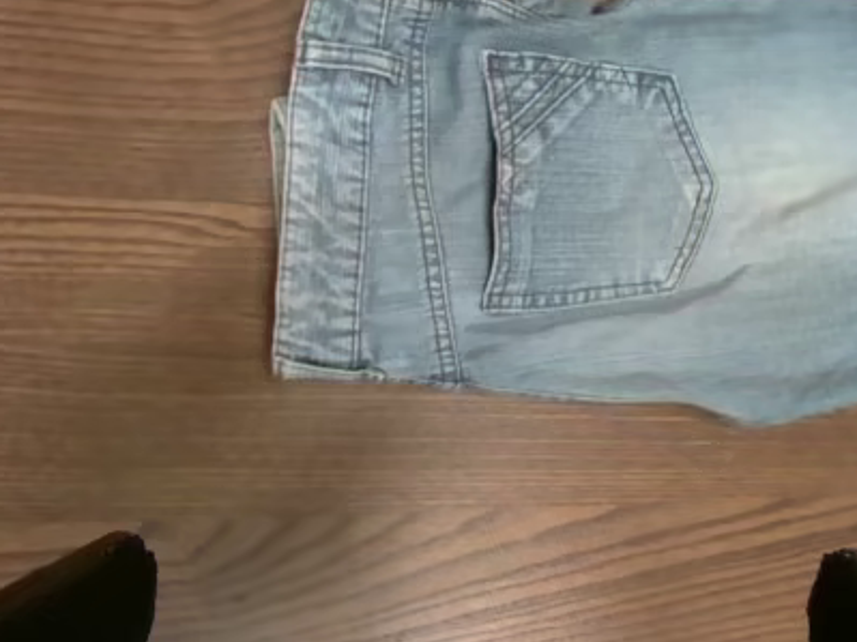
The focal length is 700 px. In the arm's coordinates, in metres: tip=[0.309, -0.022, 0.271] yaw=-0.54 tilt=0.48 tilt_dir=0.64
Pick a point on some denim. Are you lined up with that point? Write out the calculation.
Denim: pixel (765, 205)
Going straight down, the gripper lands at: (383, 382)
Error right in the picture ≈ 0.211 m
Error up in the picture ≈ 0.099 m
Picture right, in the arm's axes = (cos(yaw), sin(yaw)) = (cos(-0.54), sin(-0.54)) = (0.858, -0.514)
Picture up, in the arm's axes = (-sin(yaw), cos(yaw)) = (0.514, 0.858)
Move = error right × picture right + error up × picture up = 0.211 × (0.858, -0.514) + 0.099 × (0.514, 0.858) = (0.232, -0.024) m
New position = tip + move = (0.309, -0.022) + (0.232, -0.024) = (0.541, -0.046) m
Length of the move = √(0.232² + (-0.024)²) = 0.233 m
Lined up (within 0.02 m)? 0.233 ≥ 0.02, so no
